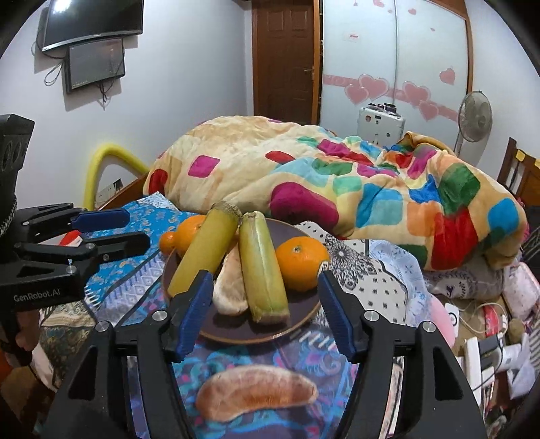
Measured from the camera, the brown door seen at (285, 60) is 194.9 centimetres away.
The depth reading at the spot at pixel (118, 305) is 20.0 centimetres.
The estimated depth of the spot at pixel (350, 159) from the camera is 75.2 centimetres.
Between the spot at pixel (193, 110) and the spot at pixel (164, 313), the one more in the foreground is the spot at pixel (164, 313).
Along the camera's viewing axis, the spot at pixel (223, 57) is 170.8 centimetres out.
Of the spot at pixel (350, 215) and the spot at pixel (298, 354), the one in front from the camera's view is the spot at pixel (298, 354).
